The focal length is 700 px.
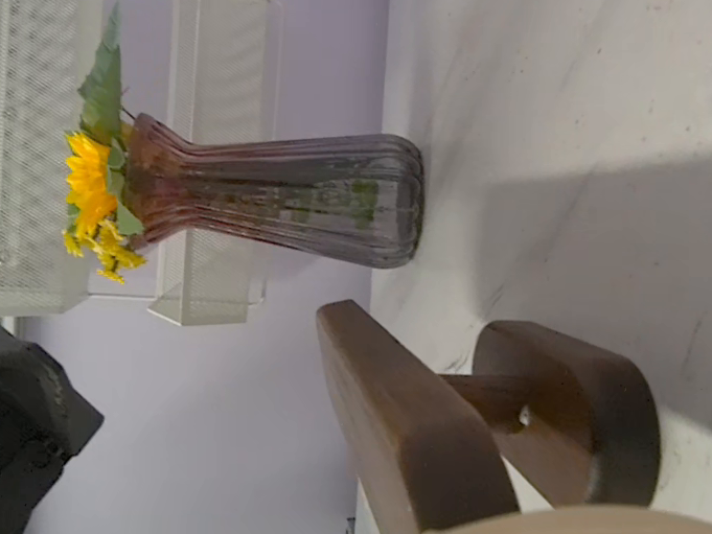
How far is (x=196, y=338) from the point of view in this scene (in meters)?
0.826

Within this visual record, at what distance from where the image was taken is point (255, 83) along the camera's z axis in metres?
0.685

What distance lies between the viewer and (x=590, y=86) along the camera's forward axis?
0.253 metres

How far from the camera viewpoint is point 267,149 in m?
0.547

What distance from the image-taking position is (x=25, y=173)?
69.1 cm

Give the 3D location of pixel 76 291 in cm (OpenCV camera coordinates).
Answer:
(-27.3, 2.1, 72.2)

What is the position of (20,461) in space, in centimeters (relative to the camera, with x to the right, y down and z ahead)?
(-14.6, 7.9, 32.4)

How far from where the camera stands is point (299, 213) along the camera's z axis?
0.540 metres

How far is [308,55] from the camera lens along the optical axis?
81.2cm

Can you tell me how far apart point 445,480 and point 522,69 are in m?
0.247

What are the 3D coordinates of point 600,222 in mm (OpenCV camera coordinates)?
(86, -15, 239)

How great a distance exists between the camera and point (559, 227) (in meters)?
0.274

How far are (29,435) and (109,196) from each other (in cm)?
20.4

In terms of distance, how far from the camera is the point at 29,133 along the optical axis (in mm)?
677
